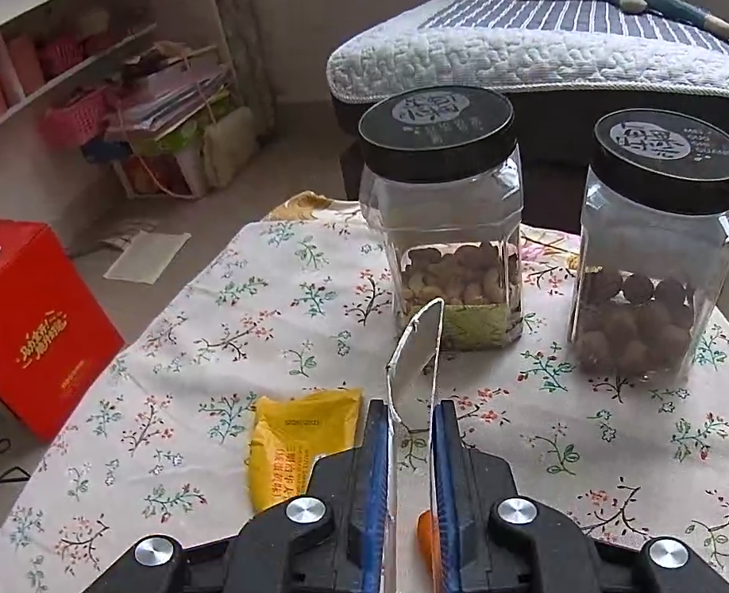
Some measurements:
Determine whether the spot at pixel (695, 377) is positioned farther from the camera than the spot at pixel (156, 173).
no
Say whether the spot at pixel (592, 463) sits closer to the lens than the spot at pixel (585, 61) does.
yes
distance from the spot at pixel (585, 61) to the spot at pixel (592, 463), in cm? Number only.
40.8
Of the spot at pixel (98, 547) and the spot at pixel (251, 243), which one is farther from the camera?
spot at pixel (251, 243)
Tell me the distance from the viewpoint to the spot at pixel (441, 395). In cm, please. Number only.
32.1
